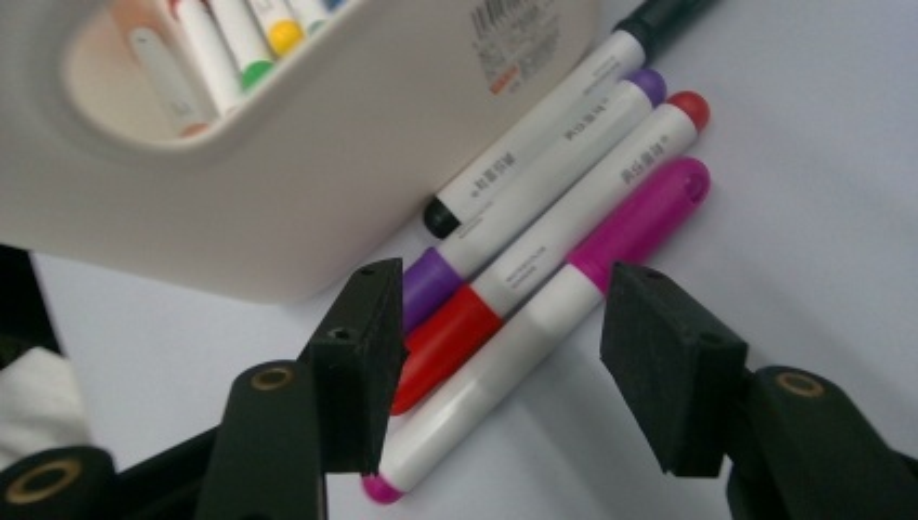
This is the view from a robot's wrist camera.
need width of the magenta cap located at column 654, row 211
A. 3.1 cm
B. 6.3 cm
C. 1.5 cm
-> C
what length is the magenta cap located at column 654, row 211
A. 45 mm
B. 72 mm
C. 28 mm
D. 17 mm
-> A
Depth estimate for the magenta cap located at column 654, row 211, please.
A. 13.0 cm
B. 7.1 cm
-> A
